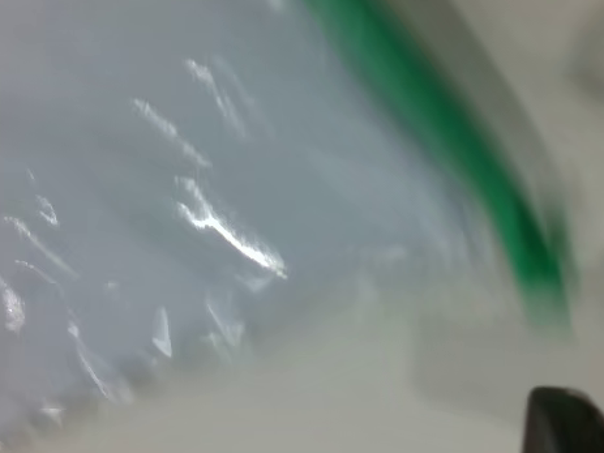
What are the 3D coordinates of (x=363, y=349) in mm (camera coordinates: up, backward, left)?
(-32, -208, -16)

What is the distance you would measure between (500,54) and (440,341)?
72 mm

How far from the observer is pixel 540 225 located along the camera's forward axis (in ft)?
0.624

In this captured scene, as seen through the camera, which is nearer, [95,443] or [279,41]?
[279,41]

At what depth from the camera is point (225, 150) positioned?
208mm

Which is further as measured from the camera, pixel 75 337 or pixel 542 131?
pixel 75 337

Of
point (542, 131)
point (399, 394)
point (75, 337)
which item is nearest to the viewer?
point (542, 131)

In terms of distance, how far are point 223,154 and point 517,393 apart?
0.316 ft

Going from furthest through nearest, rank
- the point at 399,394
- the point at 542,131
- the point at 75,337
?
the point at 75,337
the point at 399,394
the point at 542,131

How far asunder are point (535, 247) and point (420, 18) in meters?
0.061

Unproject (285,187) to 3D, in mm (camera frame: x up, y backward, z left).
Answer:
(10, -206, 4)

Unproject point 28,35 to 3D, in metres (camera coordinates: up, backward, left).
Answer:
(0.052, -0.219, 0.075)

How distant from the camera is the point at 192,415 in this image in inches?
8.90

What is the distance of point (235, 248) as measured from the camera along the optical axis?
213 millimetres

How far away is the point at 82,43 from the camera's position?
21.4cm

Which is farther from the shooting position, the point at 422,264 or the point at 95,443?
the point at 95,443

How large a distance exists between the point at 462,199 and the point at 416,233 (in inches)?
0.55

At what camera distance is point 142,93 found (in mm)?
212

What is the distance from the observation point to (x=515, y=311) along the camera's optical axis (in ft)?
0.642

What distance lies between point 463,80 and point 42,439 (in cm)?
16.3

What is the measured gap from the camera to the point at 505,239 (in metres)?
0.193

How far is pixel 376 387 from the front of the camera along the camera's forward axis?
0.686 feet

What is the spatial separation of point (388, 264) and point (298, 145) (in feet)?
0.125
